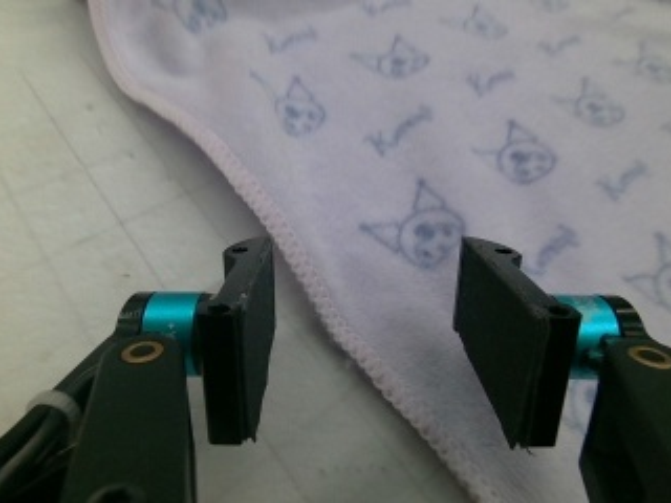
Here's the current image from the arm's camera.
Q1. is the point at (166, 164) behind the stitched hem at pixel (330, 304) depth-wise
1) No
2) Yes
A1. 2)

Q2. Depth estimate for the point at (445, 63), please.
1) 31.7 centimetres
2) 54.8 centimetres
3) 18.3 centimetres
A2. 3)

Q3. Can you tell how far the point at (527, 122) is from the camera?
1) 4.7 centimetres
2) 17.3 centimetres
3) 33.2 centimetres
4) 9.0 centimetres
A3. 2)

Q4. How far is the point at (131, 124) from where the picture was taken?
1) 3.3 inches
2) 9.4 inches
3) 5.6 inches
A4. 3)

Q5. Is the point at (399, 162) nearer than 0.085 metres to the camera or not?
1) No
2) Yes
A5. 1)

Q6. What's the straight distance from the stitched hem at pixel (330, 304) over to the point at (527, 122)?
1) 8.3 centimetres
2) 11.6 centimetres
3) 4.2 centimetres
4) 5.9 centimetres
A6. 2)

